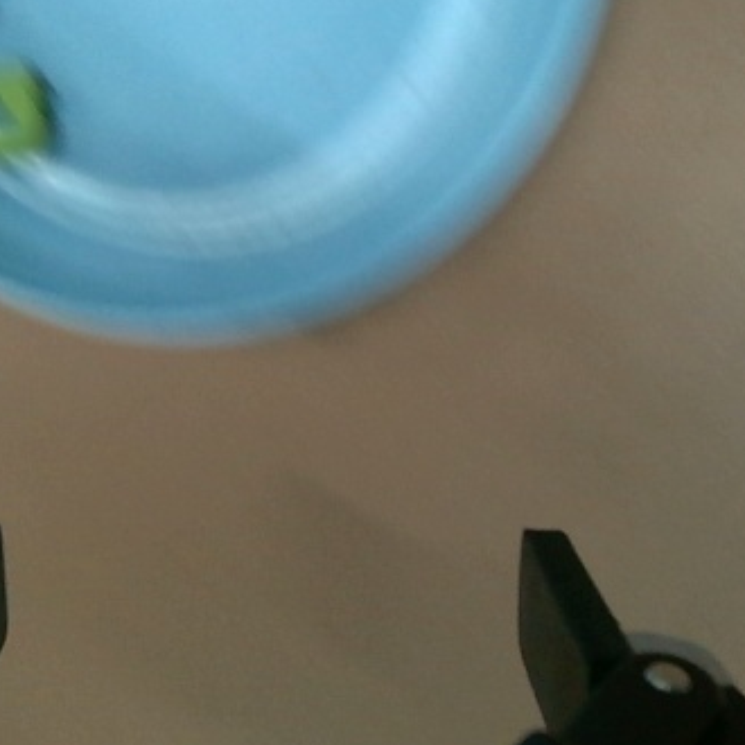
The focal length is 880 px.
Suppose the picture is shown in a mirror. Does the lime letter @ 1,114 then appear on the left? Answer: no
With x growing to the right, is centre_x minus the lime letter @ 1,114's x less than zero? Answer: no
